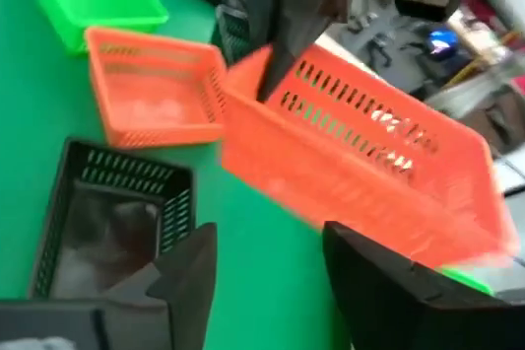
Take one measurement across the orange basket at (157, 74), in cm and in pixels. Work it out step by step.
True size ≈ 12.1 cm
Edges: (155, 35), (155, 145)
Size in the image = 145 − 35 = 110 px
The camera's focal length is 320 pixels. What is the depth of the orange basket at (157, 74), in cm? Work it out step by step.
Distance from the camera = focal length × true size ÷ size in the image = 320 × 12.1 ÷ 110 = 35.2 cm
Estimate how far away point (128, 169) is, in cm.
28.6
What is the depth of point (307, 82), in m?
0.22
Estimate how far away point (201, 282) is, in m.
0.08
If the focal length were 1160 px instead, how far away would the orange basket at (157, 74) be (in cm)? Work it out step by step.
Distance from the camera = focal length × true size ÷ size in the image = 1160 × 12.1 ÷ 110 = 127.6 cm
